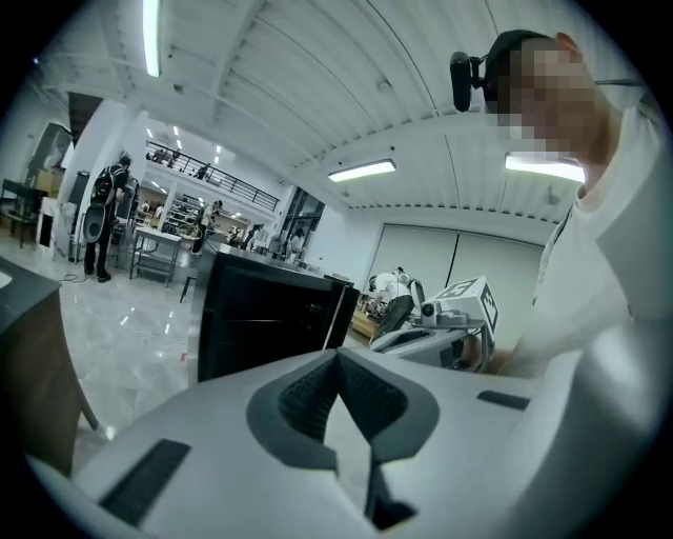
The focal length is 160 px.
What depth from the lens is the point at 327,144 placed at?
225.1 centimetres

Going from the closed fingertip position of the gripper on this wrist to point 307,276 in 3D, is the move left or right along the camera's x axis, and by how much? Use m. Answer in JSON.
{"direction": "left", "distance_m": 0.082}

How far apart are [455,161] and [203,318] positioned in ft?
9.29

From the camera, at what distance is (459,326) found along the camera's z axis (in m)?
0.15

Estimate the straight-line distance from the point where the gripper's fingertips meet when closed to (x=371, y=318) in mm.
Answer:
3074

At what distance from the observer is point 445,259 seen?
116.28 inches

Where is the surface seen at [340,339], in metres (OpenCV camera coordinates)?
(0.014, 0.241, 0.523)

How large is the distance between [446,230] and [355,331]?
2907mm

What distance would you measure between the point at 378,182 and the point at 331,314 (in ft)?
10.51

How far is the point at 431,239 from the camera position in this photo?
321.2cm

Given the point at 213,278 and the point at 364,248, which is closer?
the point at 213,278

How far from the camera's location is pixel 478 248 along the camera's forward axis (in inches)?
100.09

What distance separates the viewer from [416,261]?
10.942 feet

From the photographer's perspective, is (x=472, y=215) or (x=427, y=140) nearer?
(x=427, y=140)

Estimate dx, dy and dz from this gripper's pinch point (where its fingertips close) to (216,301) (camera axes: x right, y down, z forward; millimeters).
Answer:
(-234, 6, 145)

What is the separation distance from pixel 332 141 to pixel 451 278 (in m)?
3.33

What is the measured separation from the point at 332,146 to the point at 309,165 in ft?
2.92

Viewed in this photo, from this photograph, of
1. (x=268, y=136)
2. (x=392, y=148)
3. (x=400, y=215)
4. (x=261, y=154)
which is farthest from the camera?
(x=400, y=215)

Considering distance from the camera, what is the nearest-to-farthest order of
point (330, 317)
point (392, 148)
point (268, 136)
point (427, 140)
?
point (330, 317) → point (427, 140) → point (392, 148) → point (268, 136)

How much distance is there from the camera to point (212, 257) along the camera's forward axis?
0.25 metres

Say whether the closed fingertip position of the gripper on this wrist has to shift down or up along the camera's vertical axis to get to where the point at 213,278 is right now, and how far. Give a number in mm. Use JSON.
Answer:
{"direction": "up", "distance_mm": 38}

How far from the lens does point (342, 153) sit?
7.658 ft

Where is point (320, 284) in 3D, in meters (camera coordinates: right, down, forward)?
(-0.046, 0.043, 0.452)

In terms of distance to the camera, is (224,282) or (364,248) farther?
(364,248)

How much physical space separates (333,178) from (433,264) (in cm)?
266.5

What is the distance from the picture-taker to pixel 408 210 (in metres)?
3.50

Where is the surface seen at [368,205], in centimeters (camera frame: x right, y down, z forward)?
(89.8, -178.1, 419.5)
